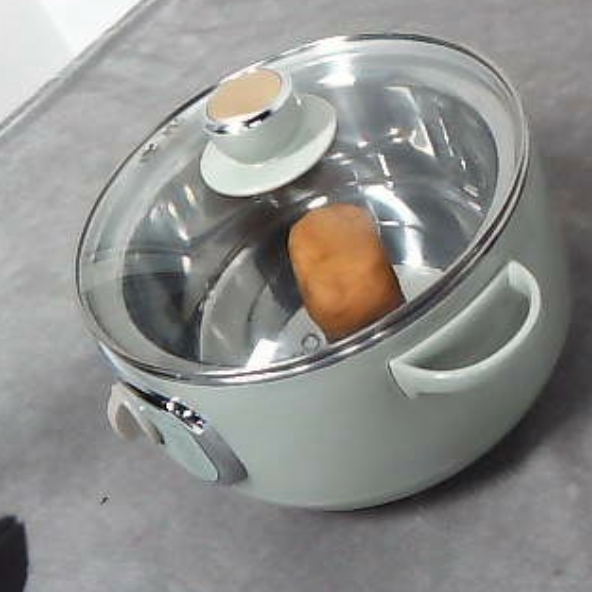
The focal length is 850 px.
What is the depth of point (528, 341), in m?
0.348
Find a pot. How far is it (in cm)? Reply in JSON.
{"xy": [278, 413], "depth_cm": 37.1}
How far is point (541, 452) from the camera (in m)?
0.441
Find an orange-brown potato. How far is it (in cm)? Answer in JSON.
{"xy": [337, 254], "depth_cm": 44.5}
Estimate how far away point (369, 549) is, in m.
0.440
